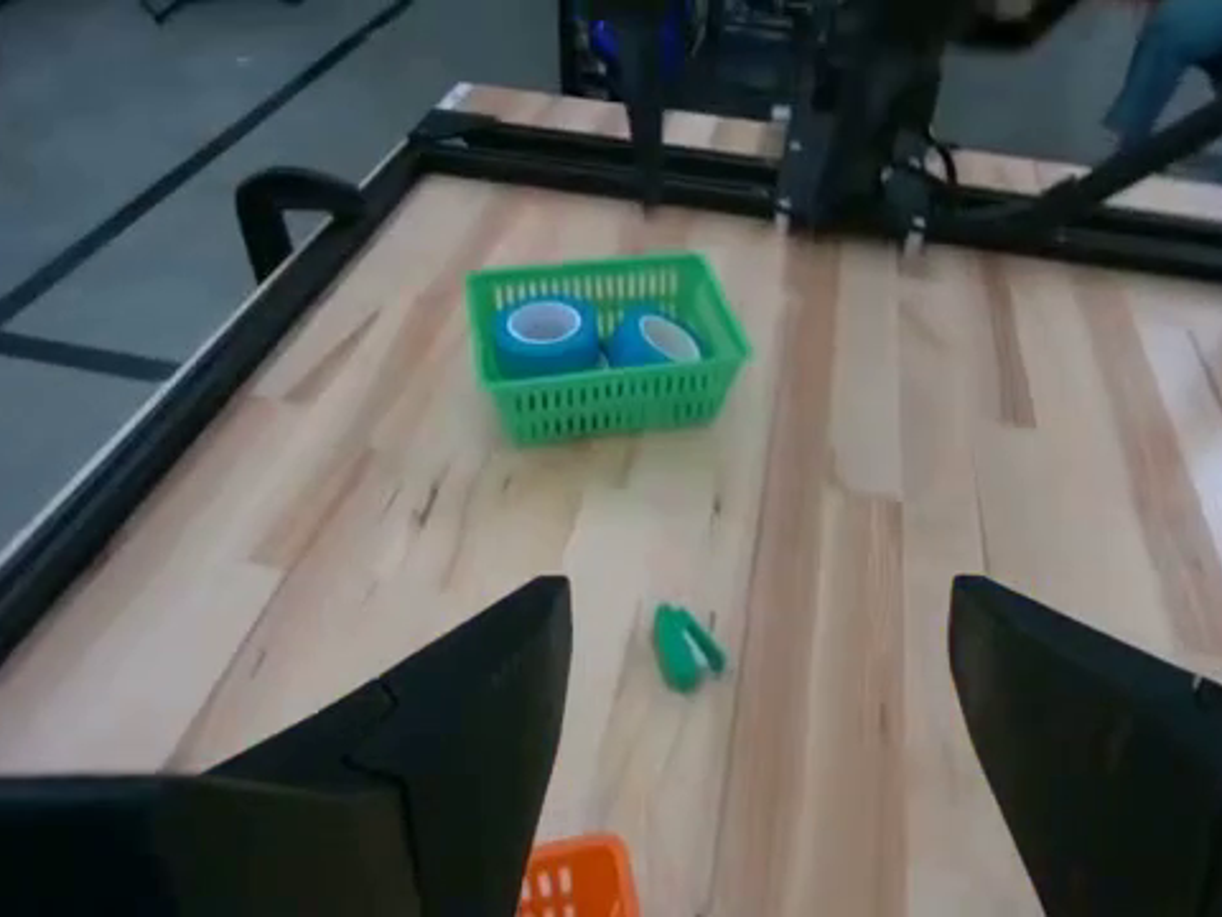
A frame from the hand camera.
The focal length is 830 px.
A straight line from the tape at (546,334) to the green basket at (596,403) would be 61 millimeters long.
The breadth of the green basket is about 153 millimeters.
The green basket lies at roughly 464 millimeters from the camera.
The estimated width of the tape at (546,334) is 58 millimeters.
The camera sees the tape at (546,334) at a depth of 491 millimeters.
